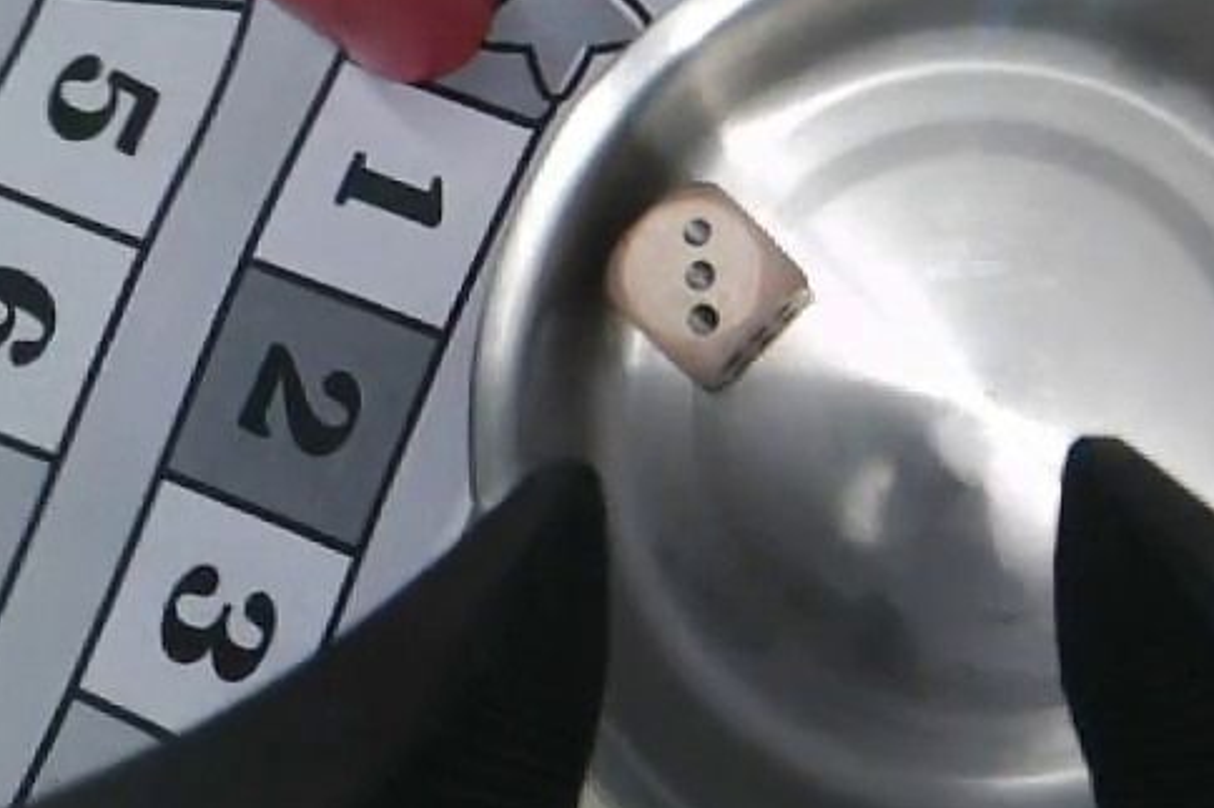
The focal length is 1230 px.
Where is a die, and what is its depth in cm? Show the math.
Pixel: (701, 277)
Edges: (649, 337), (759, 227)
Span in pixels = √((759 − 649)² + (337 − 227)²) = 156 px
Actual span ≈ 2.8 cm
Distance from the camera = focal length × actual span ÷ span in pixels = 1230 × 2.8 ÷ 156 = 22.1 cm
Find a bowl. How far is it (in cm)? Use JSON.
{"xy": [1097, 174], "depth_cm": 25.1}
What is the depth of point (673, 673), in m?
0.229
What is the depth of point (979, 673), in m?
0.236
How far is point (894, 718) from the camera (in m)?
0.235
